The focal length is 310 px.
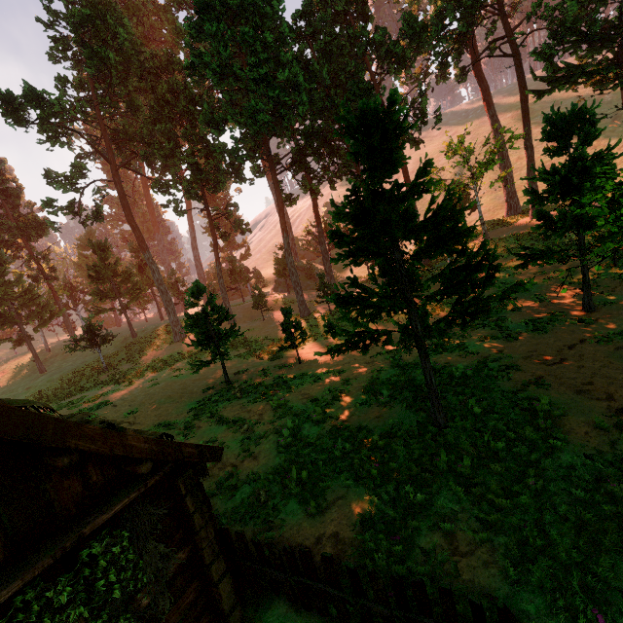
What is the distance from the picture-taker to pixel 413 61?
85.8ft

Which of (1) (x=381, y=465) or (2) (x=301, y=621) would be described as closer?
(2) (x=301, y=621)

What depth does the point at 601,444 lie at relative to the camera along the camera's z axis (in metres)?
7.00

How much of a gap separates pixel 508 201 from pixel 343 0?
76.9 feet

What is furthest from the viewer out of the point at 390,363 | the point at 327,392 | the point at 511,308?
the point at 511,308

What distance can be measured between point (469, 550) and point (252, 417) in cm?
923

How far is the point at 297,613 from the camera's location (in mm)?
5832

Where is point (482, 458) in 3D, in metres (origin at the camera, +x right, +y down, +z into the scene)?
(4.07, 3.51, 7.42)

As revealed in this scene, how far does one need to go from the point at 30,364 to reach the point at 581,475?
170 feet

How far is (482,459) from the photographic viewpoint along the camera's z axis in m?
7.32

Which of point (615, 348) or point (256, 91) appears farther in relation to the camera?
point (256, 91)

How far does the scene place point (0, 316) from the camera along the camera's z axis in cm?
3158

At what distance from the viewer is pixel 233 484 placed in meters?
9.55

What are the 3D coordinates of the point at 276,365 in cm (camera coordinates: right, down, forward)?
(-219, 343, 1975)

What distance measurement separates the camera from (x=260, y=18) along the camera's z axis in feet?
78.7

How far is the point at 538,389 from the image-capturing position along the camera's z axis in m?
9.23

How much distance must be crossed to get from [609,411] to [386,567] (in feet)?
22.3

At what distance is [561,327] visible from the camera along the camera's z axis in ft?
44.3

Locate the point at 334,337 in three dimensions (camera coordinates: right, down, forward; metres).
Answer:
(0.69, 0.78, 9.39)

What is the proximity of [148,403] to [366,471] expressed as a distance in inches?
560

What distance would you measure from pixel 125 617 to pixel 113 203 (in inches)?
2888

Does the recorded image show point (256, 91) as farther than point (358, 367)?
Yes

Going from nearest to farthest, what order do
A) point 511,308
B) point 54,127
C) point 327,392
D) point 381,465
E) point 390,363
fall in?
point 381,465
point 327,392
point 390,363
point 511,308
point 54,127
